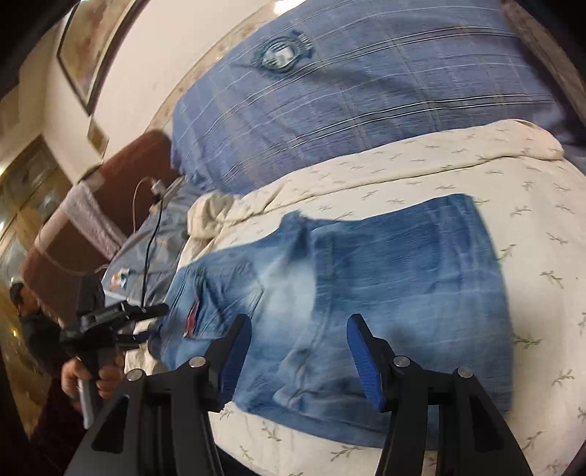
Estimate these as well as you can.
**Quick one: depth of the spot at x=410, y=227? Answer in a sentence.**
The estimated depth of the spot at x=410, y=227 from the camera is 176 mm.

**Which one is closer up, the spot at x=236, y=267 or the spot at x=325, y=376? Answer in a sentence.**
Of the spot at x=236, y=267 and the spot at x=325, y=376, nearest the camera position is the spot at x=325, y=376.

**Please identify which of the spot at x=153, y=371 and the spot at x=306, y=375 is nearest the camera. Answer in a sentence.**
Out of the spot at x=153, y=371 and the spot at x=306, y=375, closest to the camera is the spot at x=306, y=375.

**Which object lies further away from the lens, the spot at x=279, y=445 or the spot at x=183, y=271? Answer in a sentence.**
Of the pair the spot at x=279, y=445 and the spot at x=183, y=271, the one farther out is the spot at x=183, y=271.

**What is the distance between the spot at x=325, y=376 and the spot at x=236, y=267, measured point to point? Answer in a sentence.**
The segment joining the spot at x=325, y=376 and the spot at x=236, y=267 has a length of 194 mm.

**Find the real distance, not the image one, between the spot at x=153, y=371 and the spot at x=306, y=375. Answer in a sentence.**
The real-world distance between the spot at x=153, y=371 and the spot at x=306, y=375 is approximately 319 mm.

